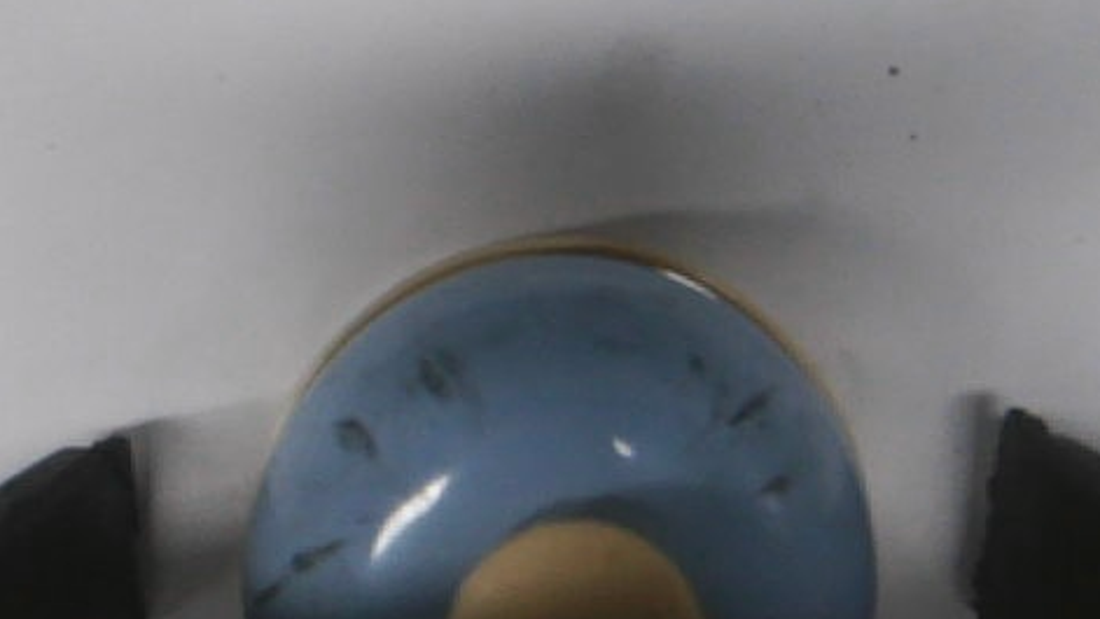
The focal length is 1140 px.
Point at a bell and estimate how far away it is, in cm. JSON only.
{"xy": [561, 561], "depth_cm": 8.8}
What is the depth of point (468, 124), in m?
0.131
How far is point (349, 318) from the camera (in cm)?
13.0
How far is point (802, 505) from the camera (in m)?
0.097
